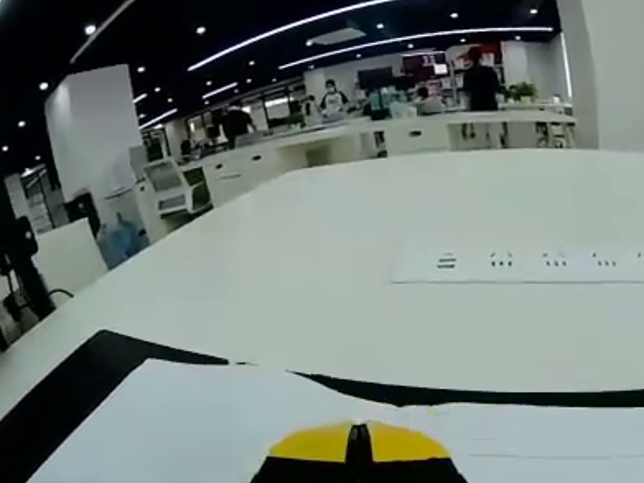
* **the power strip at (560, 264) depth (inches):** 8
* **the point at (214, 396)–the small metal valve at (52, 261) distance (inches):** Can't see any small metal valve
* **depth to the point at (186, 190) (inches):** 113
